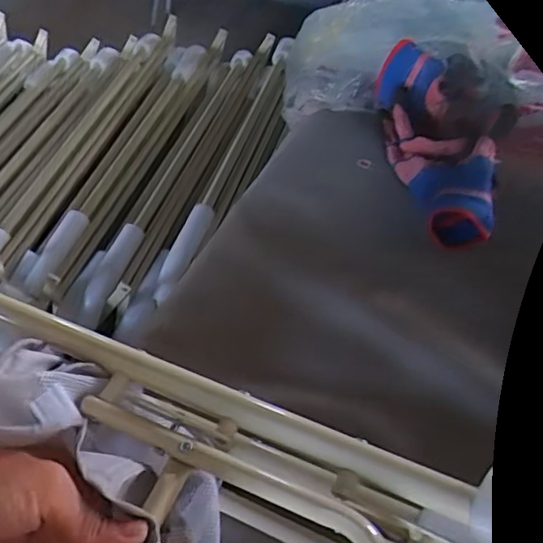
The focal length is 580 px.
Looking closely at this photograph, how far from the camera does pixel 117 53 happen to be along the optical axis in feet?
4.20

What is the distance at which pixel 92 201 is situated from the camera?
101.1cm

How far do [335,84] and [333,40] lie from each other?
87 millimetres

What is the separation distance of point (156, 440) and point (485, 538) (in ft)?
0.58

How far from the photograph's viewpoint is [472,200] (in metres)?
0.47

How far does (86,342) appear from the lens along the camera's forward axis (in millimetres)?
366

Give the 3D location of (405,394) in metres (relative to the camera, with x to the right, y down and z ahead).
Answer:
(0.099, 0.090, 0.426)

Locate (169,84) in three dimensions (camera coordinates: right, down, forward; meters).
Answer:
(-0.209, -0.385, 1.192)

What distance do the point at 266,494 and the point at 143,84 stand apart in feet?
3.64

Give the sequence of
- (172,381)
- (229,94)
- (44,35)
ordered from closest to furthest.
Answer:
1. (172,381)
2. (229,94)
3. (44,35)

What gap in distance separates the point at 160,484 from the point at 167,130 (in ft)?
3.08

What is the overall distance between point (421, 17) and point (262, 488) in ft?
1.86

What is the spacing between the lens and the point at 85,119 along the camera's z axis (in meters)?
1.29

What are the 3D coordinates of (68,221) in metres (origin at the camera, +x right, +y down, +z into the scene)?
(-0.332, -0.081, 0.947)

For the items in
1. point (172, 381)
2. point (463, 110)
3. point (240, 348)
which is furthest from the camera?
point (463, 110)

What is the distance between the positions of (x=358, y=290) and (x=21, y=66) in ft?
4.03

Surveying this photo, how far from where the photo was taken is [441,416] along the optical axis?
41.4cm

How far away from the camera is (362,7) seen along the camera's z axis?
732 millimetres

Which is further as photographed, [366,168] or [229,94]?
[229,94]

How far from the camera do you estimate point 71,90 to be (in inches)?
52.51

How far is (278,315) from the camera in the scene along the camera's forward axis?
0.47m

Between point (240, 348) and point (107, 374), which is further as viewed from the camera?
point (240, 348)

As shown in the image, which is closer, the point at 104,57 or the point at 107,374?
the point at 107,374
